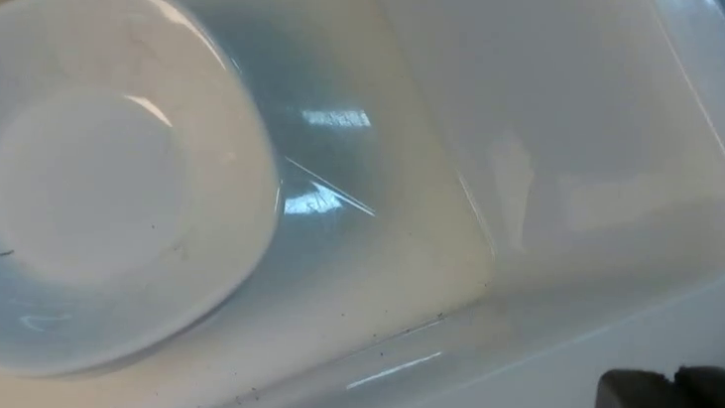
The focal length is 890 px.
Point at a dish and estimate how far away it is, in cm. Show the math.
Location: (71, 167)
Edges: (2, 6), (140, 350)
Size in the image = sqrt((140 - 2)**2 + (350 - 6)**2) = 371 px
Actual size ~ 12.5 cm
Depth = focal length * actual size / size in the image = 890 * 12.5 / 371 = 30.0 cm
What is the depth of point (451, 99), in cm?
34.1
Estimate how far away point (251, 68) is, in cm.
35.9
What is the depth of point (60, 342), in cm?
28.4
